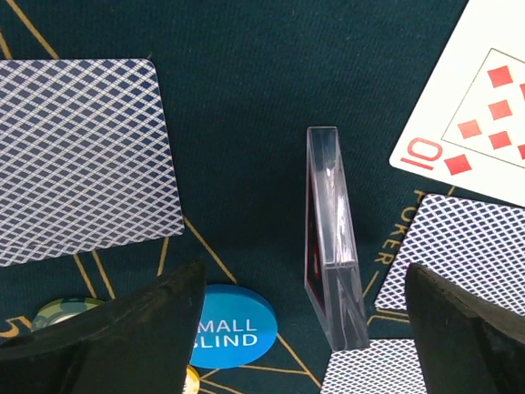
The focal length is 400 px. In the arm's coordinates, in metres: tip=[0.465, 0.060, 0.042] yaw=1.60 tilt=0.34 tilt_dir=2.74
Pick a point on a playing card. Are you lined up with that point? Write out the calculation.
Playing card: pixel (499, 247)
Spot straight below the gripper: (299, 250)
Offset right in the picture: about 0.089 m
Offset up in the picture: about -0.008 m
Picture right, in the arm's axes = (cos(yaw), sin(yaw)) = (cos(1.60), sin(1.60)) = (-0.029, 1.000)
Picture up, in the arm's axes = (-sin(yaw), cos(yaw)) = (-1.000, -0.029)
Move = offset right * picture right + offset up * picture up = 0.089 * (-0.029, 1.000) + (-0.008) * (-1.000, -0.029) = (0.005, 0.089) m
Target = tip + move = (0.465, 0.060) + (0.005, 0.089) = (0.470, 0.149) m
Distance to move = sqrt(0.005^2 + 0.089^2) = 0.089 m
Lined up (within 0.02 m)? 0.089 >= 0.02, so no
